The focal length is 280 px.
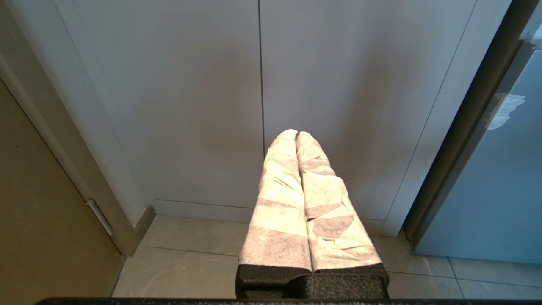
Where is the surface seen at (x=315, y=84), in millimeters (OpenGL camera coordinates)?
(118, 181, -746)

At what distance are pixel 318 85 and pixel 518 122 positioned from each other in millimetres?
481

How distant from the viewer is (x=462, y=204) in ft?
2.783

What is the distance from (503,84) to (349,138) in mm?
378

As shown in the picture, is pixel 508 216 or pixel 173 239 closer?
pixel 508 216

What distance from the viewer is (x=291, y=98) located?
0.781 m

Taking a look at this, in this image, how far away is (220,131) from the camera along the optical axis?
884 mm

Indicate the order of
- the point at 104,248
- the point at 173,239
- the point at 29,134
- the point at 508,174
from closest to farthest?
the point at 29,134, the point at 508,174, the point at 104,248, the point at 173,239

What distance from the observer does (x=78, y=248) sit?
0.789 m

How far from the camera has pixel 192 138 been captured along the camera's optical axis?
91.8 cm

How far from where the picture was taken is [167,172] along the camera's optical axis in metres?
1.040

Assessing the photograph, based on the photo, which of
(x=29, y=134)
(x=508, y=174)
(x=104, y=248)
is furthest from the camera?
(x=104, y=248)

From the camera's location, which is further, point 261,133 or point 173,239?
point 173,239

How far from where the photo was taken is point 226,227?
46.25 inches

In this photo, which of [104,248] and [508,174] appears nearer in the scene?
[508,174]

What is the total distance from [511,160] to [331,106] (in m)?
0.486

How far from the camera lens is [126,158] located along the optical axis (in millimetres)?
1002

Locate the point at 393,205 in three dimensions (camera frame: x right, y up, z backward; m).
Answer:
(0.445, -0.194, -1.010)

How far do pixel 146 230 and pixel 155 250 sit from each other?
0.364 ft

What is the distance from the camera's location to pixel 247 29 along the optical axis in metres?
0.672

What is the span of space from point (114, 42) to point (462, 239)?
4.081 feet

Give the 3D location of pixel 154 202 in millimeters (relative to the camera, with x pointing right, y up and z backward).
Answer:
(-490, -212, -1173)

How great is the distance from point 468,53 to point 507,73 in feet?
0.305
